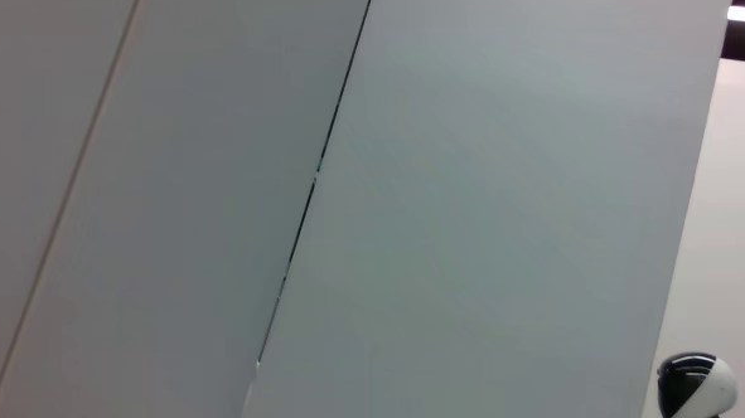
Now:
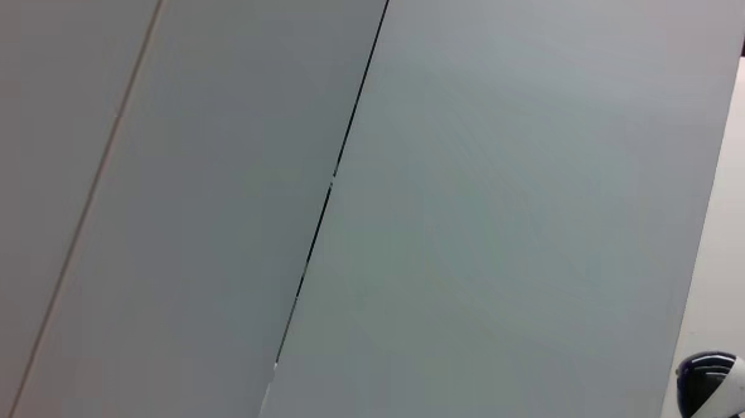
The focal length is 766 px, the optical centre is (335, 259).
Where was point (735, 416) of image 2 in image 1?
[715, 416]
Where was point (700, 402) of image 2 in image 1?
[680, 402]
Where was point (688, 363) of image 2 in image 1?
[669, 363]
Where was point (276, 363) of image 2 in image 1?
[258, 362]
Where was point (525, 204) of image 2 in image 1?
[507, 204]
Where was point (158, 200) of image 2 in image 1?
[136, 198]
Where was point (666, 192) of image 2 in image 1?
[647, 192]
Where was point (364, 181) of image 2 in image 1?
[347, 181]
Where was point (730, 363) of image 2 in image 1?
[710, 363]
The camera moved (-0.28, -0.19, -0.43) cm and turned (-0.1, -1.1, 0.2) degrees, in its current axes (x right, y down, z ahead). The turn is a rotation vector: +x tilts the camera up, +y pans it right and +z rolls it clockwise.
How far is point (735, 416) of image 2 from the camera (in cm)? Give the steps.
Match in image 1: (715, 416)
Lens distortion: small
Without the rotation = (715, 416) rotated by (0.1, 1.1, -0.2) degrees = (734, 415)
Parallax in x = 734 − 735 = -1 px, too small to triangulate
Depth by eye ≈ 198.0 cm
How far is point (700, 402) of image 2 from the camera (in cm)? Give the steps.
Match in image 1: (680, 402)
Lens distortion: small
Without the rotation = (680, 402) rotated by (0.1, 1.1, -0.2) degrees = (698, 401)
Parallax in x = 698 − 700 = -2 px, too small to triangulate
Depth by eye ≈ 199.2 cm
